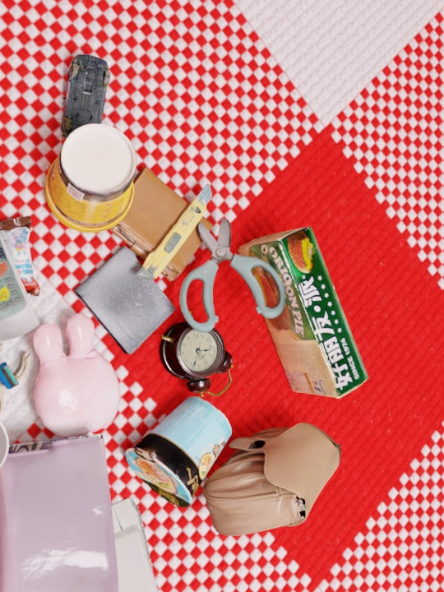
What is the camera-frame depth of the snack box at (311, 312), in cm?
108.5
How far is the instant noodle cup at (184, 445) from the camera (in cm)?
101.6
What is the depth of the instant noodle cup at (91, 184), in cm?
95.9
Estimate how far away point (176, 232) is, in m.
1.030
